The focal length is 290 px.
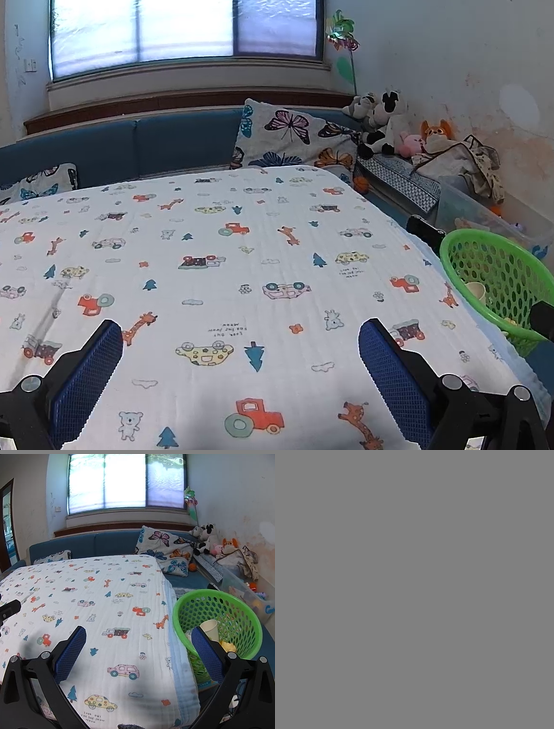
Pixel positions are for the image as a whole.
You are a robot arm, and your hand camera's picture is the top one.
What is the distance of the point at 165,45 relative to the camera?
65.70 inches

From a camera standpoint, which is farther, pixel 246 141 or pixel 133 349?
pixel 246 141

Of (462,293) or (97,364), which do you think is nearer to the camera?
(97,364)

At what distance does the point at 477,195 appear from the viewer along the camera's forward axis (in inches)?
38.24

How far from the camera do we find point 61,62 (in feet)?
4.688

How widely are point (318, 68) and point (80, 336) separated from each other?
2250 millimetres

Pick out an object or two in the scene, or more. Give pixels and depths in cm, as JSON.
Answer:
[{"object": "white cartoon-print tablecloth", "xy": [192, 277], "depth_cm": 32.7}, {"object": "blue sofa", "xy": [125, 148], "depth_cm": 118.6}]

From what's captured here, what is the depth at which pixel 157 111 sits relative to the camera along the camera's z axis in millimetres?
1372

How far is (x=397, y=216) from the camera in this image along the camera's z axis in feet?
3.880

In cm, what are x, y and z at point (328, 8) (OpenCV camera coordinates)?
(45.2, -165.2, 178.4)

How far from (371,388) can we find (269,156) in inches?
44.99

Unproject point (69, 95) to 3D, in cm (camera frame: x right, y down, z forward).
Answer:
(-137.6, -91.7, 150.0)

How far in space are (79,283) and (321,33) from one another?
2.358 metres

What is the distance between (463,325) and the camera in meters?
0.276

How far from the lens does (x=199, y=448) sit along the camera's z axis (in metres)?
0.160

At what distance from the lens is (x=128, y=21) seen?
1.485 meters

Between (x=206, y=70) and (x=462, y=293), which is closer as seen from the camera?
(x=462, y=293)

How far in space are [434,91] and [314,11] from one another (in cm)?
130.0
